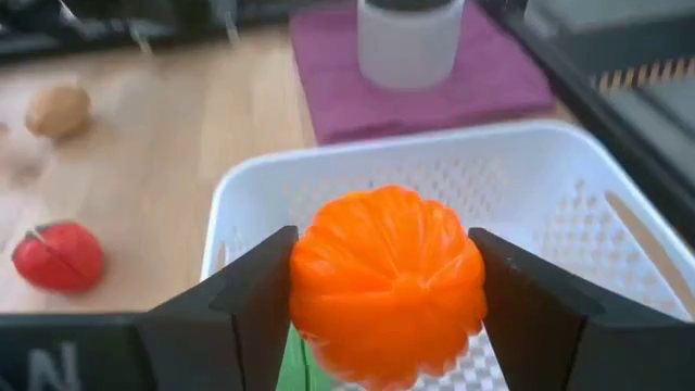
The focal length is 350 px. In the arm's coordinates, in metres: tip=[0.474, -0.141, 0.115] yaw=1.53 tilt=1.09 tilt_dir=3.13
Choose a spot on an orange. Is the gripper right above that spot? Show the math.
Orange: at (389, 307)
Where the gripper would land: (380, 253)
Gap right in the picture ≈ 0.000 m
Gap up in the picture ≈ -0.025 m
Picture right, in the arm's axes = (cos(yaw), sin(yaw)) = (cos(1.53), sin(1.53)) = (0.041, 0.999)
Picture up, in the arm's axes = (-sin(yaw), cos(yaw)) = (-0.999, 0.041)
Move = gap right × picture right + gap up × picture up = 0.000 × (0.041, 0.999) + (-0.025) × (-0.999, 0.041) = (0.025, -0.001) m
New position = tip + move = (0.474, -0.141) + (0.025, -0.001) = (0.499, -0.142) m
Length of the move = √(0.025² + (-0.001)²) = 0.025 m
Lined up (within 0.02 m)? 0.025 ≥ 0.02, so no
